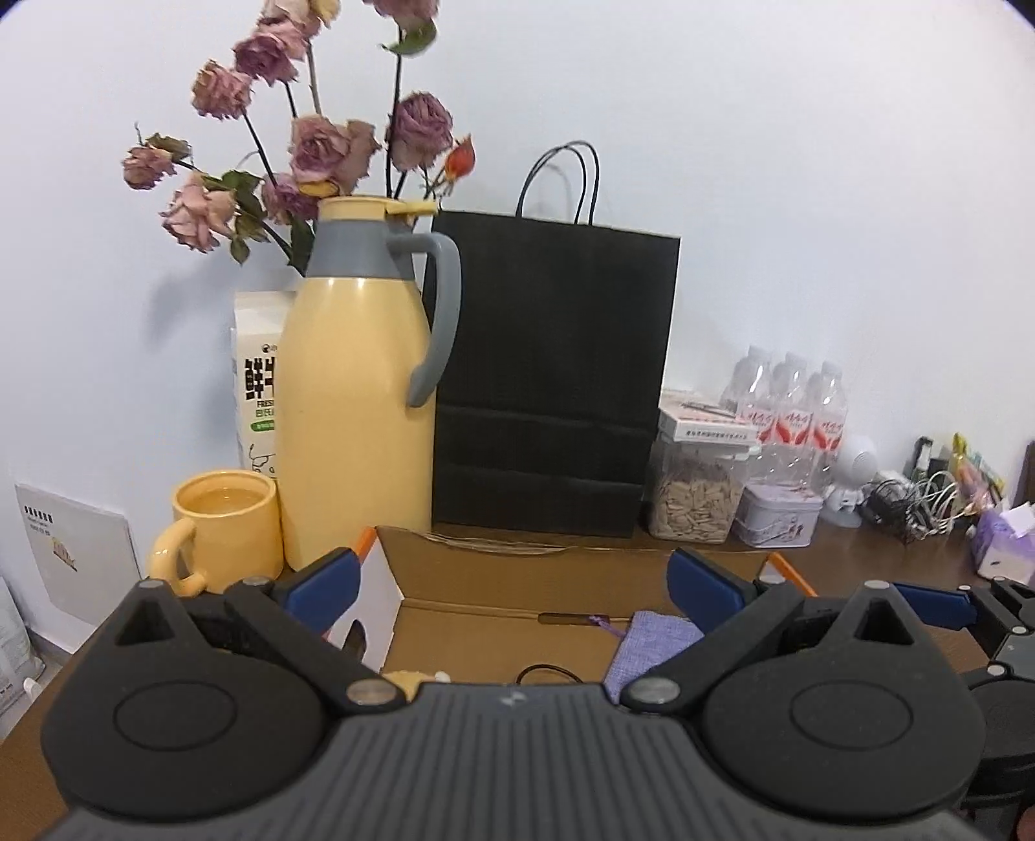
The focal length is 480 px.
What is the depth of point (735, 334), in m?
0.581
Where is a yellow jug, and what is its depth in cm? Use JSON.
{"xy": [361, 363], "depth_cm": 33.1}
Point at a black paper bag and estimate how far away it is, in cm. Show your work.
Pixel: (551, 383)
Edge pixels: (555, 531), (556, 222)
Span in the image = √((556 − 555)² + (531 − 222)²) = 309 px
Physical span ≈ 32.4 cm
Distance from the camera = focal length × physical span / span in the image = 480 × 32.4 / 309 = 50.3 cm
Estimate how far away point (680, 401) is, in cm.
52.9
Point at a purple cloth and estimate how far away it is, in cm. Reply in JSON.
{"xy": [655, 638], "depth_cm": 33.6}
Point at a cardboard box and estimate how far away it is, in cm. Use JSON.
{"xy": [476, 611], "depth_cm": 36.3}
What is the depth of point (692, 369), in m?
0.595
